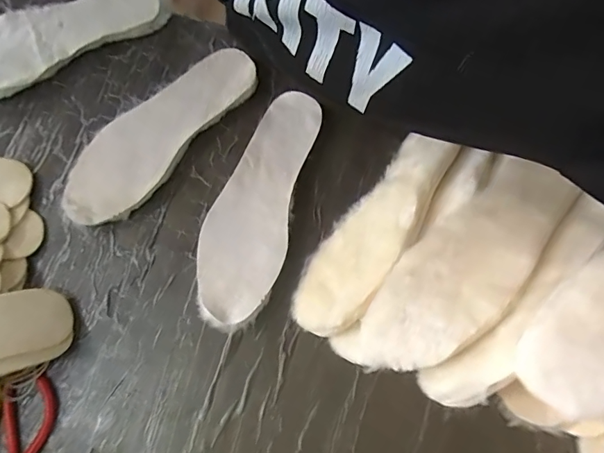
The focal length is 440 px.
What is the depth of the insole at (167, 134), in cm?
52.0
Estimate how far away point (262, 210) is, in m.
0.49
